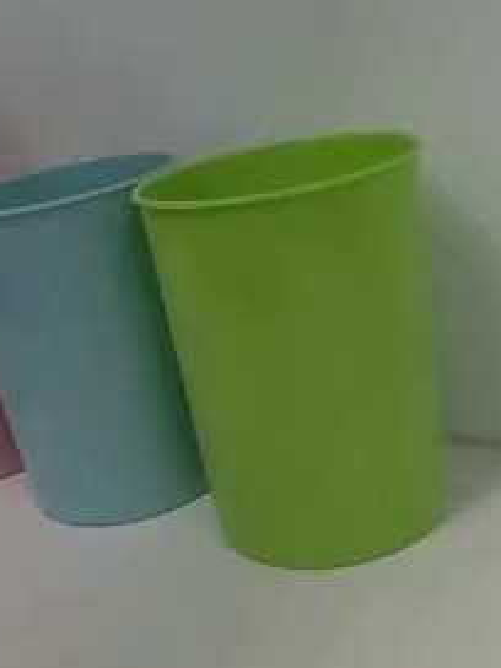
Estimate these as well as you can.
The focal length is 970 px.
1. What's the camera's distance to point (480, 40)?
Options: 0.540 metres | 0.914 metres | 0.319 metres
0.540 metres
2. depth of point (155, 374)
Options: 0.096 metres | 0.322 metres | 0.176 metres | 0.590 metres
0.590 metres
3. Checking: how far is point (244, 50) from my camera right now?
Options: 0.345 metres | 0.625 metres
0.625 metres
